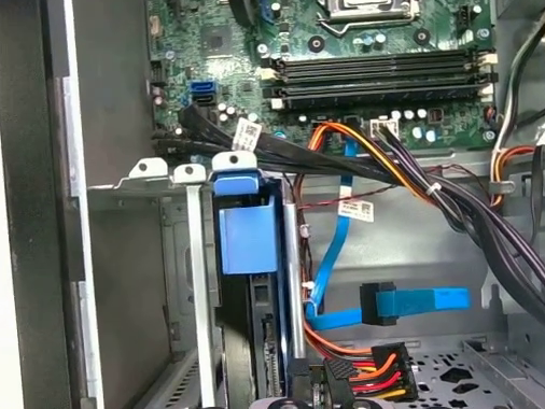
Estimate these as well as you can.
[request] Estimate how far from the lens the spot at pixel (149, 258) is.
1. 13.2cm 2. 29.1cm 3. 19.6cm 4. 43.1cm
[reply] 2
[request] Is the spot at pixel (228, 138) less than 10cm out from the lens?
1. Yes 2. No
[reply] 2
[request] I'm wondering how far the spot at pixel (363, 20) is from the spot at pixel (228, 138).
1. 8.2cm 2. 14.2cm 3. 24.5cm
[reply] 2
